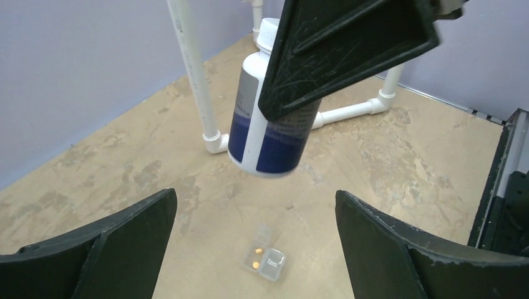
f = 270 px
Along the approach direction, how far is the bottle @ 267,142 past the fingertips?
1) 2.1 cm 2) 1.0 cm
1) 2.1 cm
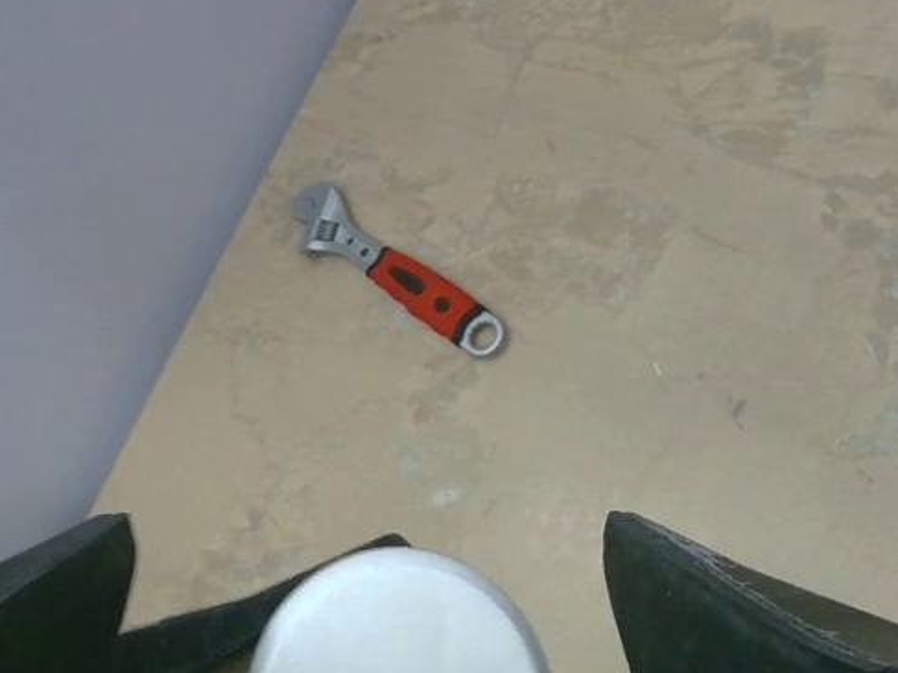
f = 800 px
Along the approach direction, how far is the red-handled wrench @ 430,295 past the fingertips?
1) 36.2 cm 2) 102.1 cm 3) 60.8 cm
1) 36.2 cm
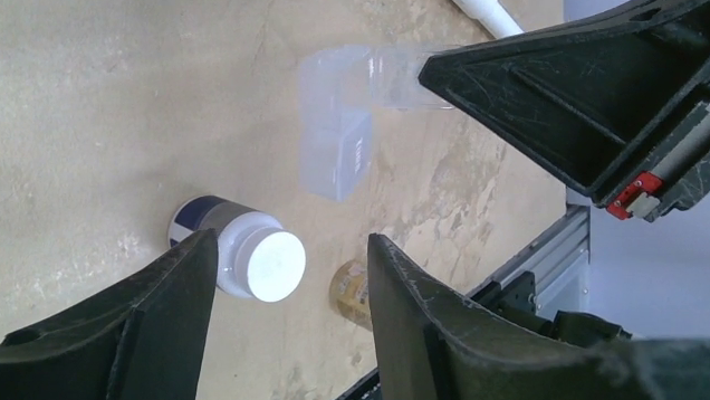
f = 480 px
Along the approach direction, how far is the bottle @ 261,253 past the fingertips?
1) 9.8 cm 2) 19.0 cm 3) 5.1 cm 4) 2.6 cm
3) 5.1 cm
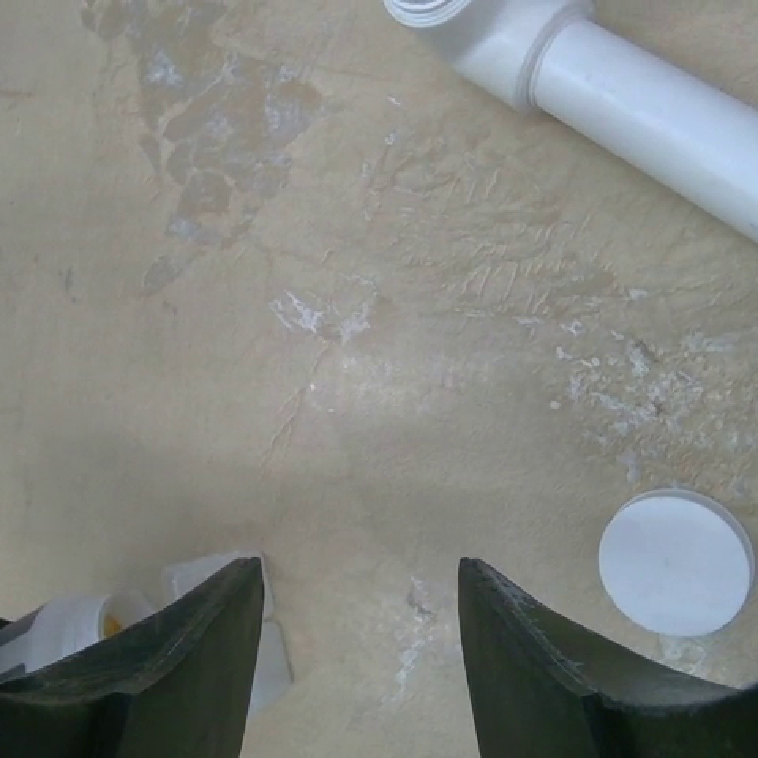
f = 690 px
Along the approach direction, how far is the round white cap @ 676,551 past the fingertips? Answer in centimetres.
2.3 cm
